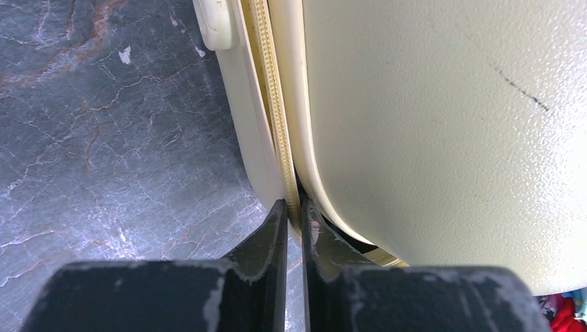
relative depth the point at (210, 150) wrt the point at (328, 208) (cm): 8
the point at (302, 54) observed depth (cm): 11
farther from viewpoint the point at (82, 105) vs the point at (265, 95): point at (82, 105)
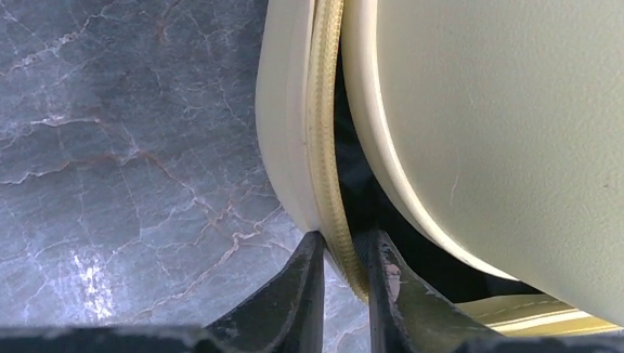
relative depth the point at (447, 214) wrt the point at (381, 297) (cm): 4
the point at (491, 154) observed depth (cm): 11
farther from viewpoint the point at (51, 146) vs the point at (532, 235): point at (51, 146)
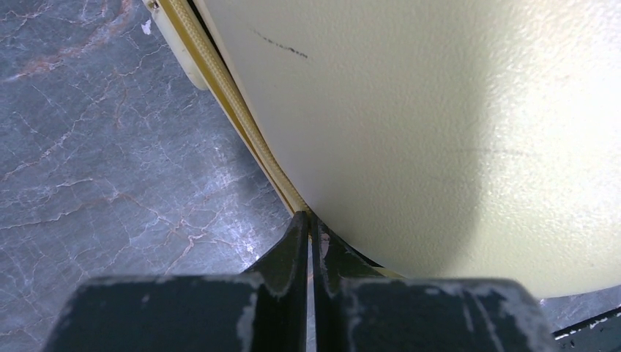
relative depth the point at (153, 265) wrt the point at (387, 128) (cm): 17
the point at (393, 258) observed depth (cm): 11
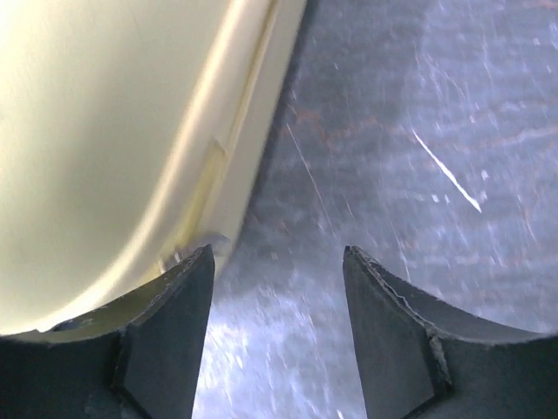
relative depth the point at (293, 149) wrt the point at (347, 247) (cm): 12
the point at (439, 342) observed depth (cm): 6
